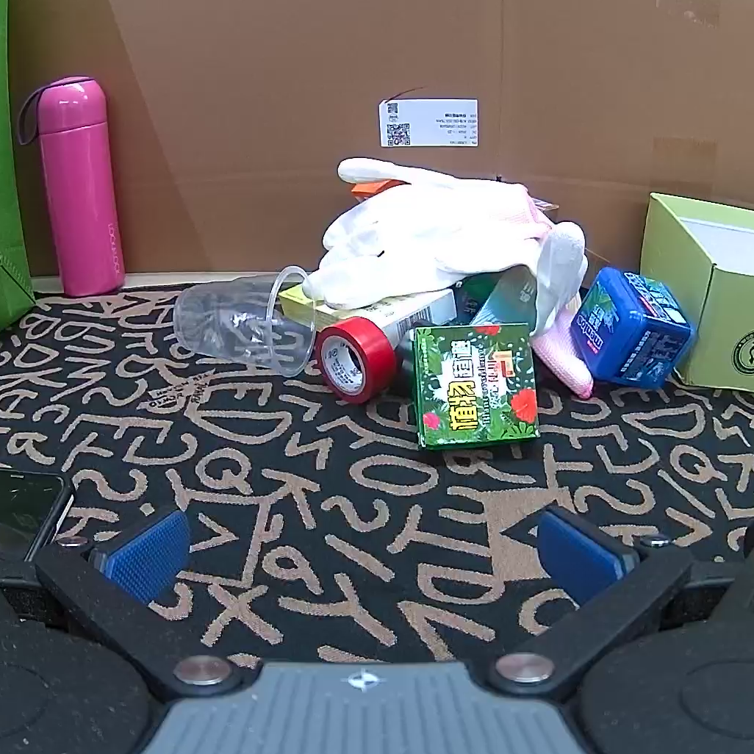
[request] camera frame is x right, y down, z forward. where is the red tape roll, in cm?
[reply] -1.5, -2.1, 28.9
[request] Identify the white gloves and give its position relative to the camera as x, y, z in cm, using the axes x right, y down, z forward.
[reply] 3.7, -10.1, 31.8
